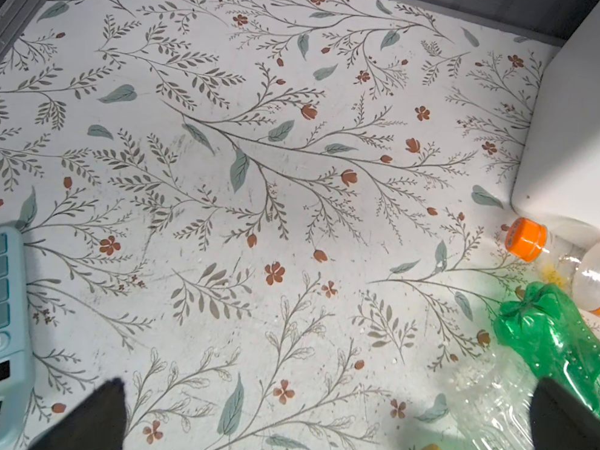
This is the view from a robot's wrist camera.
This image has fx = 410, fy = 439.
point (432,11) z distance from camera = 45 centimeters
farthest of point (280,255) and point (361,51) = point (361,51)
proximity winner point (513,69) vs point (448,257) = point (448,257)
point (56,221) compared to point (14,377), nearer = point (14,377)
real distance point (513,69) to point (14,377) = 51 centimeters
distance between point (448,257) and point (280,255) = 14 centimeters
